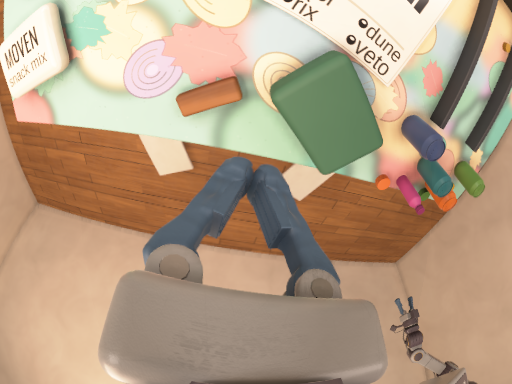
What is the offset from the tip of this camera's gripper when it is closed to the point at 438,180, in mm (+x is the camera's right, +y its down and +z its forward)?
(462, -20, 309)

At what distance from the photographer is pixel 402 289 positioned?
2143 millimetres

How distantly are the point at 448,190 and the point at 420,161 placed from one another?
115mm

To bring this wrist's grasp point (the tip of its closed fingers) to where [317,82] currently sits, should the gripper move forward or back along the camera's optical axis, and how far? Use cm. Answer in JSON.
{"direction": "forward", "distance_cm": 20.6}

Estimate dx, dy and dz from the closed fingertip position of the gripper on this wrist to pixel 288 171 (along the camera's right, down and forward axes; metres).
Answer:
(0.215, -0.125, 1.325)

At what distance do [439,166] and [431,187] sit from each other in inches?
2.48

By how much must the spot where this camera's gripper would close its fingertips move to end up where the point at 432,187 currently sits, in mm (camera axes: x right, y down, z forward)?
(459, -3, 330)

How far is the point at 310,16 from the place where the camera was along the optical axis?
0.307m

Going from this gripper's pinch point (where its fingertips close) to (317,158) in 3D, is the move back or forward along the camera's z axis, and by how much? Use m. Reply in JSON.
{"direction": "forward", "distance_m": 0.310}

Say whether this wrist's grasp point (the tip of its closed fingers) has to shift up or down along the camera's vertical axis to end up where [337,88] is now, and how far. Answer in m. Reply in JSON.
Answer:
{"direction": "up", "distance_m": 0.166}

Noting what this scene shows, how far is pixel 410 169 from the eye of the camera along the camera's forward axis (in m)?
0.540

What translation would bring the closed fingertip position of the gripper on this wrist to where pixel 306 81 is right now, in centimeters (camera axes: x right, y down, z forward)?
(8.6, -17.2, 20.7)

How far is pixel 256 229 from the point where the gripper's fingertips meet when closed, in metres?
1.804

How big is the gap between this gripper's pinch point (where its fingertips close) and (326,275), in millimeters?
68

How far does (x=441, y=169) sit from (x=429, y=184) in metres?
0.053

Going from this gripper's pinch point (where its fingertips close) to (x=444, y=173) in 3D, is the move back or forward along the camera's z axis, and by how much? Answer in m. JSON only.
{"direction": "forward", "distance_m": 0.306}

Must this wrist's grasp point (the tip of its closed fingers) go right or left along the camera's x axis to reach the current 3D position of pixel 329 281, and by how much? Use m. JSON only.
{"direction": "right", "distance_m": 0.030}

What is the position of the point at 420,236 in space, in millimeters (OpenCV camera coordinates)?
(1894, 512, 2061)

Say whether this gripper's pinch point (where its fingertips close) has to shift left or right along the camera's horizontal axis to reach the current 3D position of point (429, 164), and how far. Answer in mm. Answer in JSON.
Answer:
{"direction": "right", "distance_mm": 467}

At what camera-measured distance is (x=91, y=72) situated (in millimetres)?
358
